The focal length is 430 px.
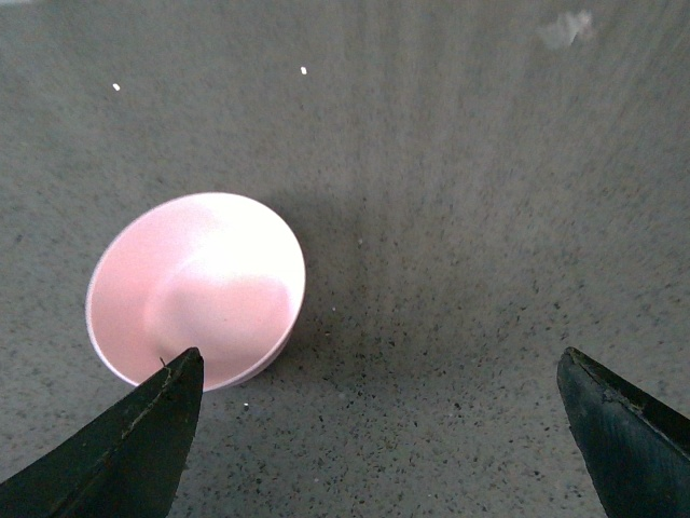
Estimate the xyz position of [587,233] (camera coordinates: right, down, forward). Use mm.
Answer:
(161, -20, 285)

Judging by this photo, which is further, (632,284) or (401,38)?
(401,38)

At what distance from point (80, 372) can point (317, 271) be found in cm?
15.0

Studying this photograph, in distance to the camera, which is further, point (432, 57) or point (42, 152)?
point (432, 57)

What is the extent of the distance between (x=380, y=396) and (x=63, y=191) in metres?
0.271

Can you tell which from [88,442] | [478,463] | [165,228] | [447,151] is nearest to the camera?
[88,442]

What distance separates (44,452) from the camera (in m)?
0.225

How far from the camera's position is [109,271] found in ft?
0.779

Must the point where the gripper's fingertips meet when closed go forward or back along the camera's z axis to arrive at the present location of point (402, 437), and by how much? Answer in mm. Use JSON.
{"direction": "forward", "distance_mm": 126}

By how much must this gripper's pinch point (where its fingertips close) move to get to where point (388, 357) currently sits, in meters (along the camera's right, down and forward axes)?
(0.017, 0.031, 0.147)

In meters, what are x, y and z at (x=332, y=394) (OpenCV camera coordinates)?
(-0.007, 0.072, 0.238)

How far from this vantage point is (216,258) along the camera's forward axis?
277 mm

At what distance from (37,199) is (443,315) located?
29.9 centimetres

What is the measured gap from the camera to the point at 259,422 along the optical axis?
23.2cm

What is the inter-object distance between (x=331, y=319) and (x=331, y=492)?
3.66 inches

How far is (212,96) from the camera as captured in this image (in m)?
0.360

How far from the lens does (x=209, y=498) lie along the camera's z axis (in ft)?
0.703

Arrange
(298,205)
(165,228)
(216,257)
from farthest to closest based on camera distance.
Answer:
1. (298,205)
2. (216,257)
3. (165,228)

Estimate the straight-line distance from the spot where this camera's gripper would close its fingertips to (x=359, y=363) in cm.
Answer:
15.0

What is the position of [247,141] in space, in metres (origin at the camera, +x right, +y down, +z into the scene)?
(-0.076, -0.095, 0.333)

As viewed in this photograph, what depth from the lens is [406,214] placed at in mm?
296

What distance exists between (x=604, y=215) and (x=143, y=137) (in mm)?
347

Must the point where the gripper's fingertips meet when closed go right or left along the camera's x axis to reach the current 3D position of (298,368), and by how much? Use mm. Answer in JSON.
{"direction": "left", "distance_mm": 35}

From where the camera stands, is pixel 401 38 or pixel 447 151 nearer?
pixel 447 151

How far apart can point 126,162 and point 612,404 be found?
345 millimetres

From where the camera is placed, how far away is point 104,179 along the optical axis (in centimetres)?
31.9

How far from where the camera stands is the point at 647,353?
0.801 ft
